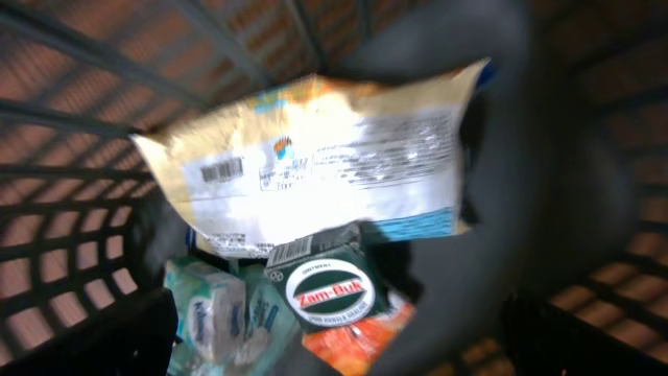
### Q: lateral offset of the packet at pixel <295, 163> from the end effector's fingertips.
left: 2.5cm

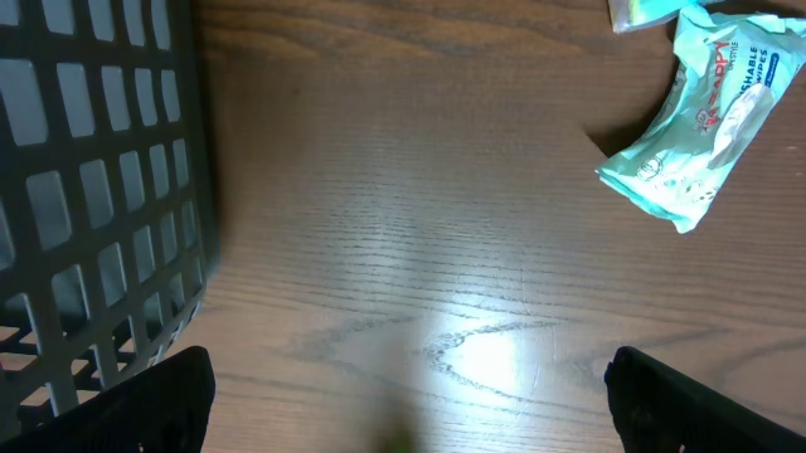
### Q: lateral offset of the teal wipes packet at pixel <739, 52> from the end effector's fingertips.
right: 16.3cm

